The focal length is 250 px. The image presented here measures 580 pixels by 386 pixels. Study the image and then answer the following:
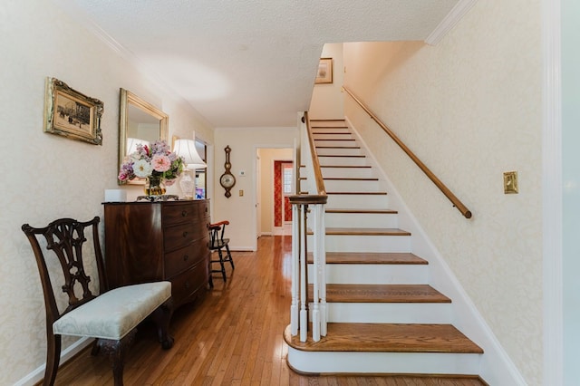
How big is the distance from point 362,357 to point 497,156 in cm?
143

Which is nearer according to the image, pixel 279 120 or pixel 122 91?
pixel 122 91

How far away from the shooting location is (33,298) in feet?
4.87

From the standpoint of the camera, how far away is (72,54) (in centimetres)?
174

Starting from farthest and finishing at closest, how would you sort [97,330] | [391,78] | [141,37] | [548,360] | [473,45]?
[391,78] → [141,37] → [473,45] → [97,330] → [548,360]

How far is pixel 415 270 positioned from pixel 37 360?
260cm

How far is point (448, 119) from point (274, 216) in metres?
5.80

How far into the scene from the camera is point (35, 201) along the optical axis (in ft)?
4.93

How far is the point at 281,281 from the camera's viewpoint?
10.6 feet

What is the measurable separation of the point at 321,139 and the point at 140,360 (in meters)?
3.52

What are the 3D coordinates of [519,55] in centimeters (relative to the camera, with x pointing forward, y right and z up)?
(129, 116, 69)

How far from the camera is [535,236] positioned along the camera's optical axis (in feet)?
3.99

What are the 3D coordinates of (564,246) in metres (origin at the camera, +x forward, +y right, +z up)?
(1.08, 1.17, -0.23)

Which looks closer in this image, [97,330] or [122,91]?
[97,330]

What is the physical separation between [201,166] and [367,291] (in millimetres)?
2134

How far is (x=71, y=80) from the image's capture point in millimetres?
1729

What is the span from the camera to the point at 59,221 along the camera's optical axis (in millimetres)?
1541

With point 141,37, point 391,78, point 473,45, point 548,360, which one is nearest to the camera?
point 548,360

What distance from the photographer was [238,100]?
3.47m

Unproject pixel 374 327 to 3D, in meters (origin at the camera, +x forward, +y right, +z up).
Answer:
(1.75, 0.58, -0.92)

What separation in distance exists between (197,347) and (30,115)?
183 cm

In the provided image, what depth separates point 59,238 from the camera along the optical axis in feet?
5.03
